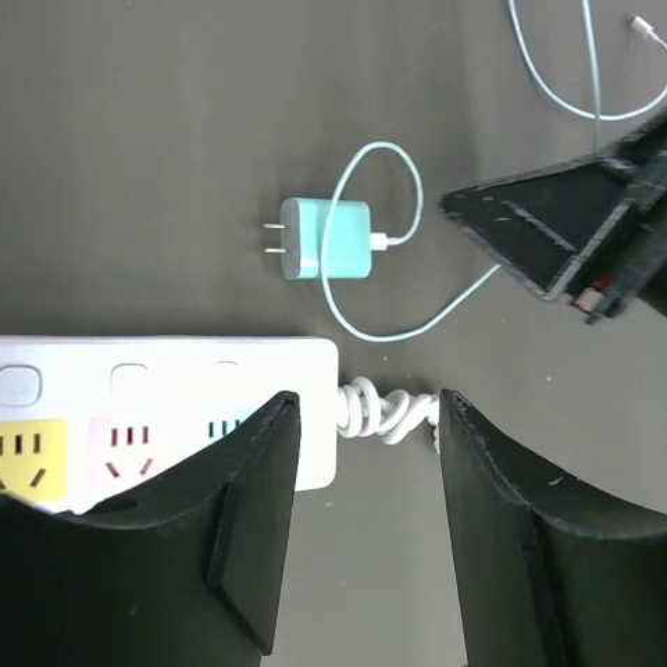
[request] If I crop a thin strip at a time from the left side, which of the white power strip at pixel [61, 423] or the plug at pixel [352, 242] stays in the picture longer?
[reply] the plug
[request] The gripper is over the plug at pixel [352, 242] and must go to the white power strip at pixel [61, 423]. Which way across the image should it move, right or left?
[reply] left
